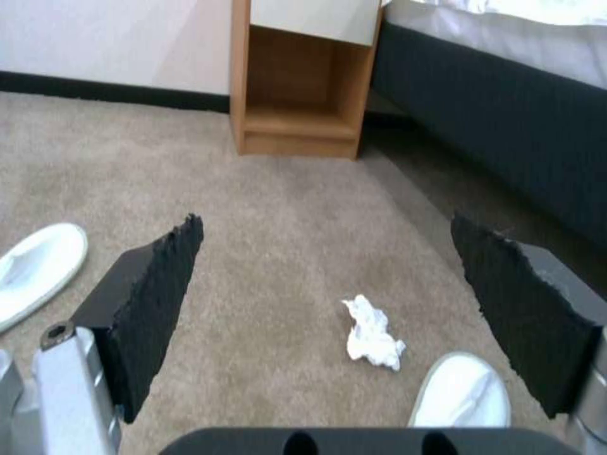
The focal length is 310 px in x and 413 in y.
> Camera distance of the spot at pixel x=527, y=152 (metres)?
0.574 metres
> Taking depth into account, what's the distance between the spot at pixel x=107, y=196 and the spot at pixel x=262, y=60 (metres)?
0.677 metres
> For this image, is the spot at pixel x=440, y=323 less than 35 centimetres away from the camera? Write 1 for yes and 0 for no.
0
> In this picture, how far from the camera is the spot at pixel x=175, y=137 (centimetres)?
96.6 centimetres
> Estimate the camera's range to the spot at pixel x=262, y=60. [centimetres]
113.4 centimetres
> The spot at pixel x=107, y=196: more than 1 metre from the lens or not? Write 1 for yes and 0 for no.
0
